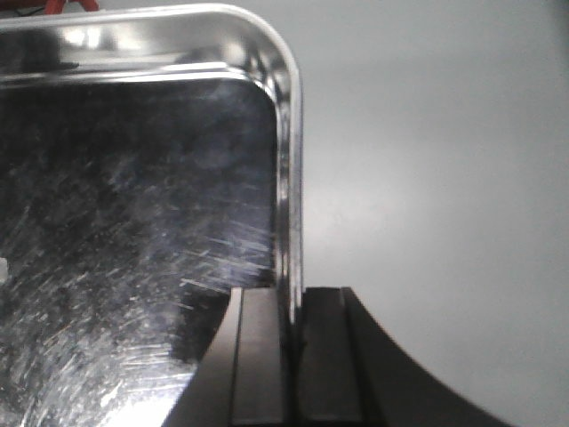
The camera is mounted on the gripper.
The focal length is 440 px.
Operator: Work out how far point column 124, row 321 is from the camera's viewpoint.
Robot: I'd say 6 in.
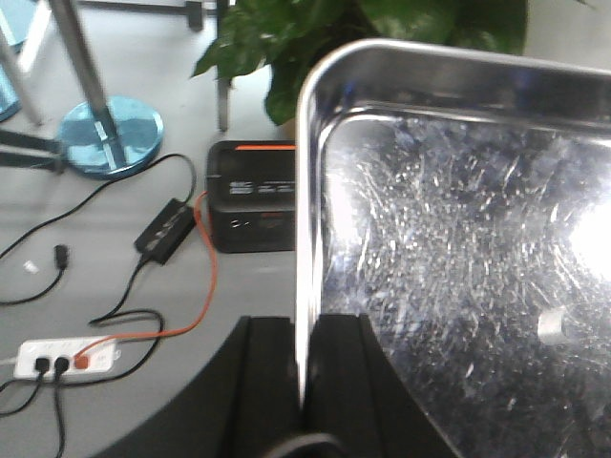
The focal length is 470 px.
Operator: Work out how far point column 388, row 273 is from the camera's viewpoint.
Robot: I'd say 7 in.
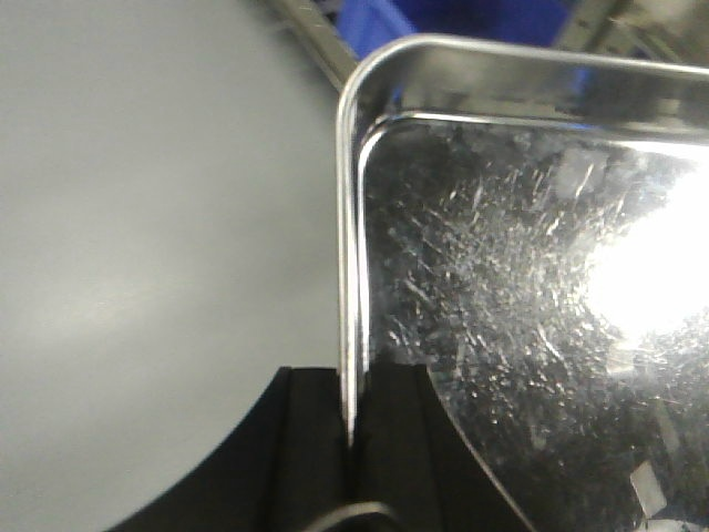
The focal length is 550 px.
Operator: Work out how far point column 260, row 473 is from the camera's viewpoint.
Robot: I'd say 3 in.
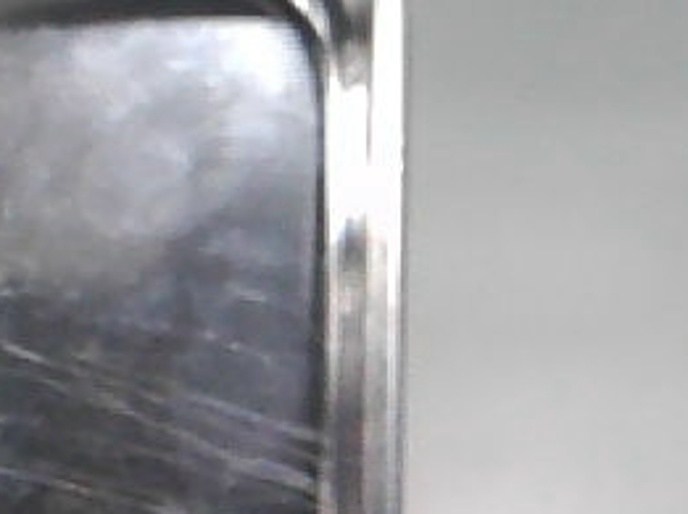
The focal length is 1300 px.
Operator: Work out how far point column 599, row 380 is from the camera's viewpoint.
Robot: I'd say 50 in.
